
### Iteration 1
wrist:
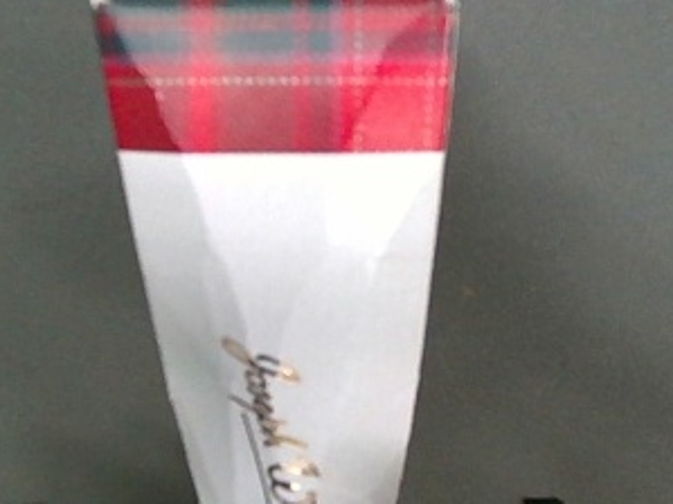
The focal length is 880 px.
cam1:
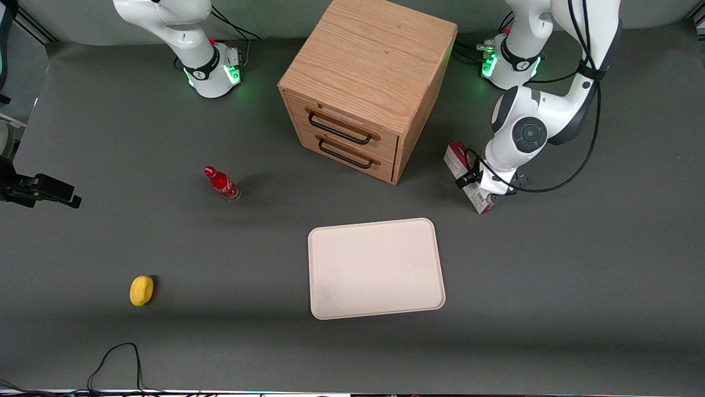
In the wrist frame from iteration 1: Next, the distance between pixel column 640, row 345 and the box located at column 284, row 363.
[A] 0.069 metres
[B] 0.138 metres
B

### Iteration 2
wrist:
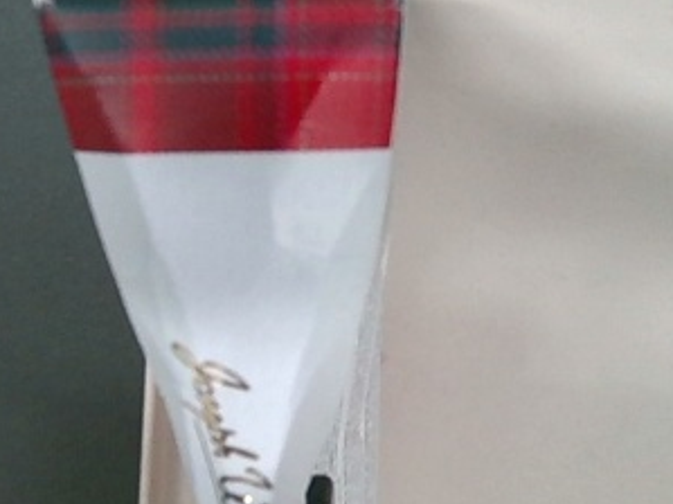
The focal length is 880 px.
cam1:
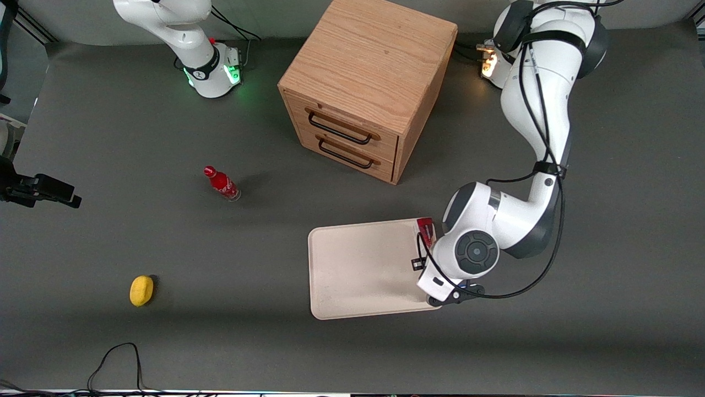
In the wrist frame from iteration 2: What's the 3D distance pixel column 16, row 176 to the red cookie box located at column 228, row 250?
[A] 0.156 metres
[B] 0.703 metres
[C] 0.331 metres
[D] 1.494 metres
A
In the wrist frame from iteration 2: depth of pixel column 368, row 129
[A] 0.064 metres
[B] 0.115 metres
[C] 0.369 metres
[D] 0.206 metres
B
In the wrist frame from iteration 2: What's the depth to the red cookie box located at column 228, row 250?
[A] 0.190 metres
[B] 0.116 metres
B
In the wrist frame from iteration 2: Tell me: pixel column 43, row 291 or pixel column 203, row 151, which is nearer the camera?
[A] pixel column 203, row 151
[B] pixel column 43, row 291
A
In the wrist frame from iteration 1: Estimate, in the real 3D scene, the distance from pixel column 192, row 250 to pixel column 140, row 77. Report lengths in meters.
0.019 metres
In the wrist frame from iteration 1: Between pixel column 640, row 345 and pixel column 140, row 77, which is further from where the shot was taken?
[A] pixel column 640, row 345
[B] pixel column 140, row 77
A
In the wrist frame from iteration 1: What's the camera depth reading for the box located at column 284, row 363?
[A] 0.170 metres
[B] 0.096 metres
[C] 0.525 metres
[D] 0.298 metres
B
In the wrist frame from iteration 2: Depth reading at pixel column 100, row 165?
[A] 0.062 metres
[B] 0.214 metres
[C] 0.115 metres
C
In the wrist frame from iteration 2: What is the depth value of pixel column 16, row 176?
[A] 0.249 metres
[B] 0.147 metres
A
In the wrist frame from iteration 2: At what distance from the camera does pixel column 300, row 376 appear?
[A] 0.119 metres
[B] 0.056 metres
A
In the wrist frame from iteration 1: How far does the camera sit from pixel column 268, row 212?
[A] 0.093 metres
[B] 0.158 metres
A
